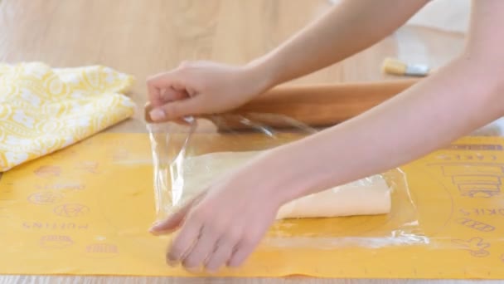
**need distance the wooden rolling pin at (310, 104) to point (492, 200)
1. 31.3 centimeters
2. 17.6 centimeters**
1.

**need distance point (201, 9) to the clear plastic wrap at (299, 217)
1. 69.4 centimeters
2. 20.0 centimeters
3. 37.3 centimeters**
1.

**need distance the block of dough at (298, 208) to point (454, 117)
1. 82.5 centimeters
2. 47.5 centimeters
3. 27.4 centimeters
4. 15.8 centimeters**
3.

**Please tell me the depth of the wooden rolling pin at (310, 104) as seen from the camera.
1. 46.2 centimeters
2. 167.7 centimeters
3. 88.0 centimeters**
2.

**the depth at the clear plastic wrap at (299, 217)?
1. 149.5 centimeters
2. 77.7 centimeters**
1.

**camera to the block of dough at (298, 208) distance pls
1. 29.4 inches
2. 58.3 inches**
2.

